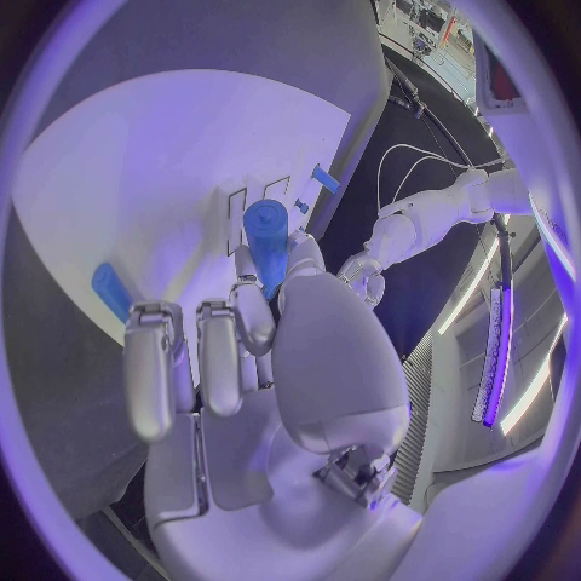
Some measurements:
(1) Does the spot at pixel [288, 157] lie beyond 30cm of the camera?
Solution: No
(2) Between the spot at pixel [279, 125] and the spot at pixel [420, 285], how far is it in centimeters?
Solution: 106cm
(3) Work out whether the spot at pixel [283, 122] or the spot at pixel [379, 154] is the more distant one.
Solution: The spot at pixel [379, 154]
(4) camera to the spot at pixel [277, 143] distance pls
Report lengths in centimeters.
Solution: 13cm
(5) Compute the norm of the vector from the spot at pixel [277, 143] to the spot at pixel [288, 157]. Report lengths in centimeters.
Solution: 3cm
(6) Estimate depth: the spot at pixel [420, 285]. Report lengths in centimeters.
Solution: 78cm
